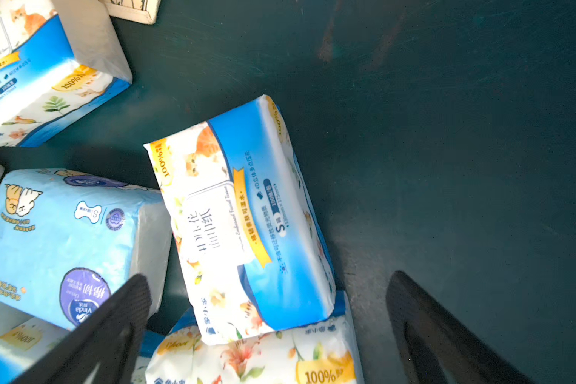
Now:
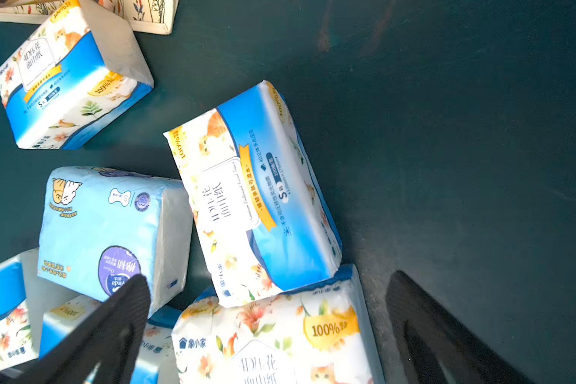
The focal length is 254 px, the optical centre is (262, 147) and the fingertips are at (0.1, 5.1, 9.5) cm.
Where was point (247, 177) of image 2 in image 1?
[241, 205]
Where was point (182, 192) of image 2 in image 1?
[162, 208]
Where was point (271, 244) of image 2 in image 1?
[265, 281]
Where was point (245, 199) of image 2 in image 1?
[237, 230]
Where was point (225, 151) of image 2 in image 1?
[217, 174]
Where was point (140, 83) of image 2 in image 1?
[117, 79]
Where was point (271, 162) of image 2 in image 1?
[268, 190]
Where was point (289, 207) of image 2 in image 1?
[286, 241]
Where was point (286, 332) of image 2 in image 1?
[277, 378]
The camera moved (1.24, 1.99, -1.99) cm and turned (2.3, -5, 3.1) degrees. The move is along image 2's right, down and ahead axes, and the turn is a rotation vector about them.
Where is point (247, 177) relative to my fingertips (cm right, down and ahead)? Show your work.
Match in image 1: (241, 205)
Lens distortion: small
Without the rotation = (241, 205) rotated by (-2.3, 5, -3.1) degrees = (267, 216)
Shift in y = 216 − 177 = 39 px
Pixels from centre = 216 − 147 = 69 px
Depth = (focal length × move down − pixels from centre × move ahead) ÷ shift = (254 × 1.99 − 69 × (-1.99)) ÷ 39 = (505.46 − (-137.31)) ÷ 39 = 642.77 ÷ 39 = 16.5 cm
Right of the camera ≈ -1.0 cm
Down from the camera ≈ 1.8 cm
Offset = (right, down, depth) − fingertips = (-1.0, 1.8, 16.5) − (0.1, 5.1, 9.5) = (-1.1, -3.3, 7.0) cm
Between the fingers? no
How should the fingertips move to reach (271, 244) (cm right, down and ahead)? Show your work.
Match in image 1: (265, 281)
Lens distortion: small
Without the rotation = (265, 281) rotated by (-2.3, 5, -3.1) degrees = (295, 294)
Shift in y = 294 − 244 = 50 px
Pixels from centre = 294 − 147 = 147 px
Depth = (focal length × move down − pixels from centre × move ahead) ÷ shift = (254 × 1.99 − 147 × (-1.99)) ÷ 50 = (505.46 − (-292.53)) ÷ 50 = 797.99 ÷ 50 = 16.0 cm
Right of the camera ≈ 0.6 cm
Down from the camera ≈ 5.7 cm
Offset = (right, down, depth) − fingertips = (0.6, 5.7, 16.0) − (0.1, 5.1, 9.5) = (0.5, 0.6, 6.5) cm
Between the fingers? no
